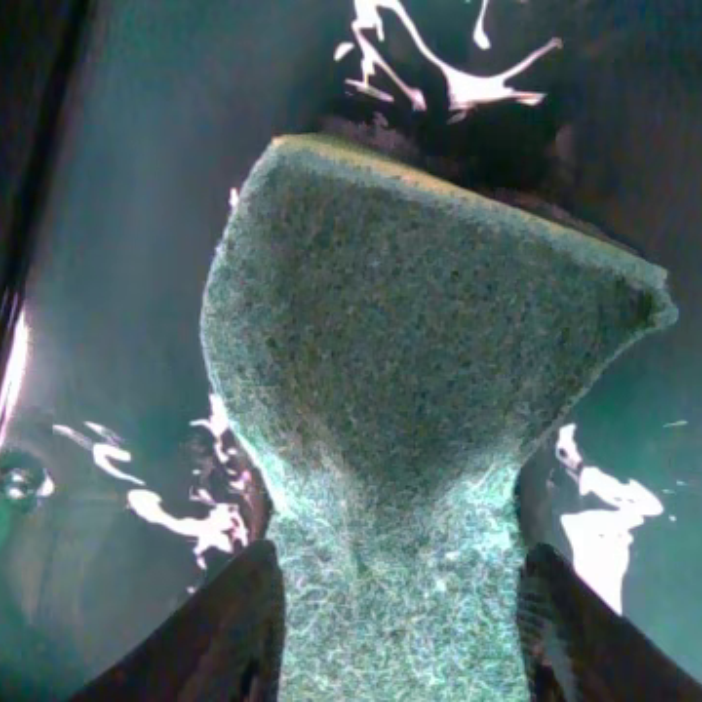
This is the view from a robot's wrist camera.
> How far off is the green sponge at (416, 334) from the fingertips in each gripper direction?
3 mm right, 36 mm up, 8 mm forward
